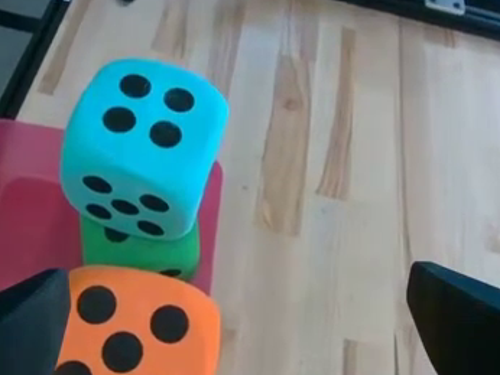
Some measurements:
Question: Taking max over x of the image's centre point and the teal die @ (148, 120), which would be picked, the centre or the object? Format: JSON
Answer: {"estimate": "the centre"}

Question: Turned upside down by a half turn, would the image show the green die @ (168, 257) in its left half? Format: JSON
Answer: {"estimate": "no"}

Question: If each half of the frame held a separate inventory, which half's inventory, right or left, would contain the green die @ (168, 257)? Format: JSON
Answer: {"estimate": "left"}

